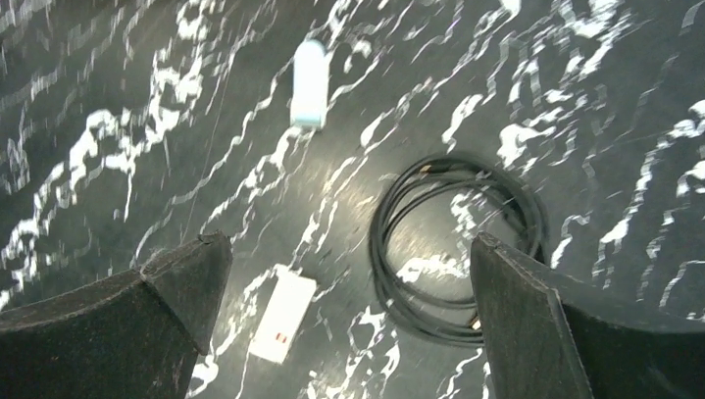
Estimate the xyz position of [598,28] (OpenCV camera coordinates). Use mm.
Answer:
(238, -165, 395)

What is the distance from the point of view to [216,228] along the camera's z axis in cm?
35.7

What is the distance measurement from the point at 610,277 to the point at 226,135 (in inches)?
14.25

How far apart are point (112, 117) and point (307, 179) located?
6.76 inches

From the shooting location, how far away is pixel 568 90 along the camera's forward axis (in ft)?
1.270

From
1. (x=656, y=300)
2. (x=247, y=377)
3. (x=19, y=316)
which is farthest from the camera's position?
(x=656, y=300)

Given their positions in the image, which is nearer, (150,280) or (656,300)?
(150,280)

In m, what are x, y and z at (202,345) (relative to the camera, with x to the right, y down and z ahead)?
(-0.044, 0.043, 0.129)

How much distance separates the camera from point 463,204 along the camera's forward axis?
371mm

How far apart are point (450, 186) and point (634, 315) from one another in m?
0.299

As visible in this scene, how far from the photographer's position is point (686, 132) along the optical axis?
0.390 m

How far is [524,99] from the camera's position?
38.4 cm

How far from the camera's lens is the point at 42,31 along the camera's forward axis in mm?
365

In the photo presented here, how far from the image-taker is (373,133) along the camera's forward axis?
373mm

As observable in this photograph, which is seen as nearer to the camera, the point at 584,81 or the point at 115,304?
the point at 115,304

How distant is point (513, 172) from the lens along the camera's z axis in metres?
0.377

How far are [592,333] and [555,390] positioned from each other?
0.070 feet

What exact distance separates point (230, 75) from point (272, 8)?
0.073 meters

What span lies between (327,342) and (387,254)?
88 millimetres

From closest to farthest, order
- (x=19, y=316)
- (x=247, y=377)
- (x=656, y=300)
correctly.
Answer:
(x=19, y=316) → (x=247, y=377) → (x=656, y=300)

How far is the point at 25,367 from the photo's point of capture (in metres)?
0.063

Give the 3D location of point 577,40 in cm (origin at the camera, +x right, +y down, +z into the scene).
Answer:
(21.5, -15.2, 39.3)

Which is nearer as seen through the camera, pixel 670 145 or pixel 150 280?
pixel 150 280
